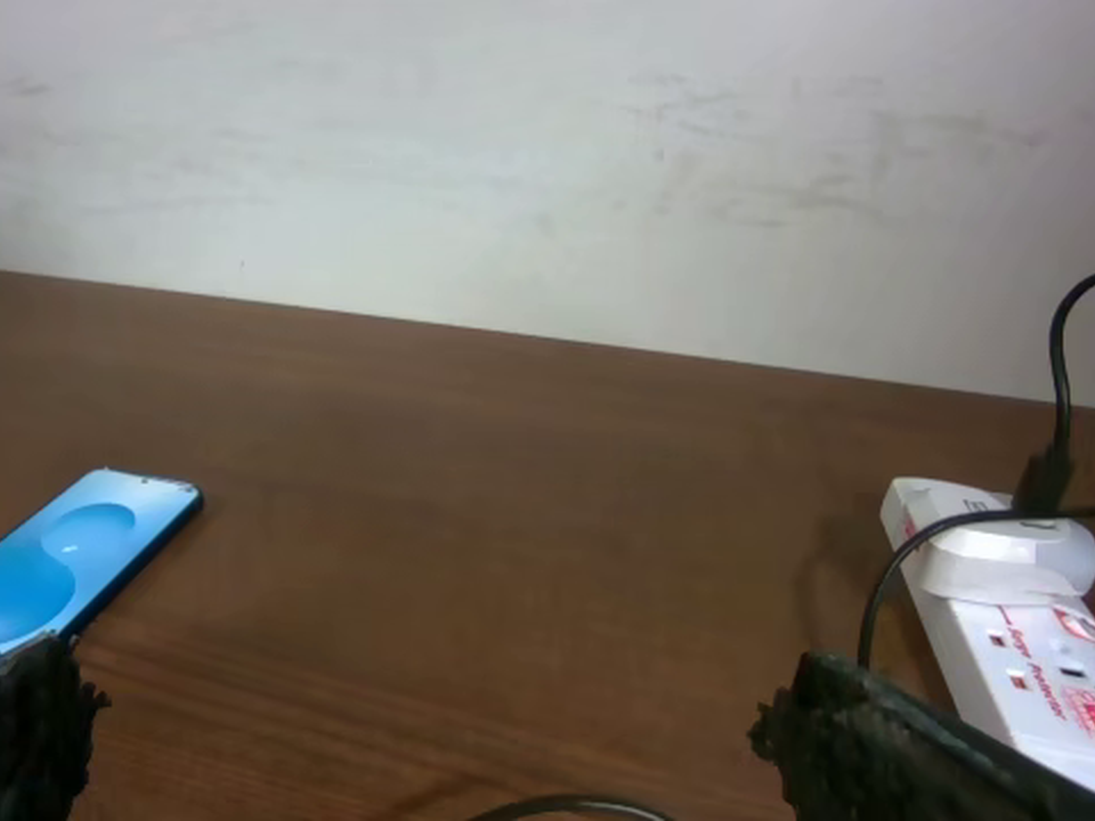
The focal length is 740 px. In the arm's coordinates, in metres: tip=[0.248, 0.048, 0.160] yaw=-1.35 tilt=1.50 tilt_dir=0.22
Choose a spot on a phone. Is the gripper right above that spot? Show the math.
Phone: pixel (30, 591)
Going straight down, the gripper lands: below the picture
Error right in the picture ≈ -0.183 m
Error up in the picture ≈ 0.188 m
Picture right, in the arm's axes = (cos(yaw), sin(yaw)) = (cos(-1.35), sin(-1.35)) = (0.219, -0.976)
Picture up, in the arm's axes = (-sin(yaw), cos(yaw)) = (0.976, 0.219)
Move = error right × picture right + error up × picture up = -0.183 × (0.219, -0.976) + 0.188 × (0.976, 0.219) = (0.143, 0.220) m
Goal = tip + move = (0.248, 0.048) + (0.143, 0.220) = (0.391, 0.268) m
Length of the move = √(0.143² + 0.220²) = 0.262 m
Lined up (within 0.02 m)? 0.262 ≥ 0.02, so no
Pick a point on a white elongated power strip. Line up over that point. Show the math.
White elongated power strip: pixel (1045, 687)
Going straight down, the gripper lands: below the picture
Error right in the picture ≈ 0.235 m
Error up in the picture ≈ 0.129 m
Picture right, in the arm's axes = (cos(yaw), sin(yaw)) = (cos(-1.35), sin(-1.35)) = (0.219, -0.976)
Picture up, in the arm's axes = (-sin(yaw), cos(yaw)) = (0.976, 0.219)
Move = error right × picture right + error up × picture up = 0.235 × (0.219, -0.976) + 0.129 × (0.976, 0.219) = (0.177, -0.201) m
Goal = tip + move = (0.248, 0.048) + (0.177, -0.201) = (0.425, -0.153) m
Length of the move = √(0.177² + (-0.201)²) = 0.268 m
Already lined up (within 0.02 m)? 0.268 ≥ 0.02, so no
